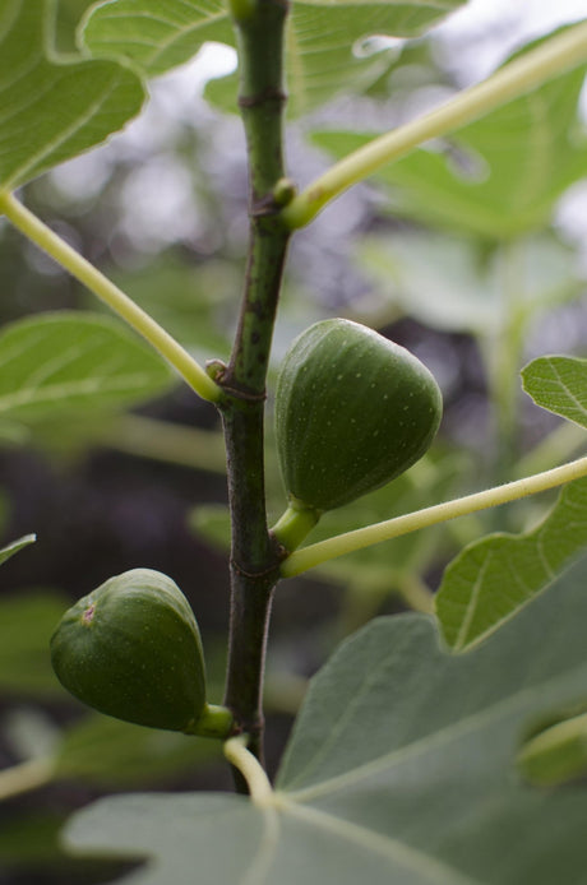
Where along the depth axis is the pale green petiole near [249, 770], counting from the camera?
It's 289mm away.

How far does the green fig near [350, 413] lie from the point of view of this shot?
About 294mm.

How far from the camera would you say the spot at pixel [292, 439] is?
The spot at pixel [292, 439] sits about 298mm away.

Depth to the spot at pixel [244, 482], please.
It's about 289mm away.

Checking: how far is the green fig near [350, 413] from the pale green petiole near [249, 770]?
78mm

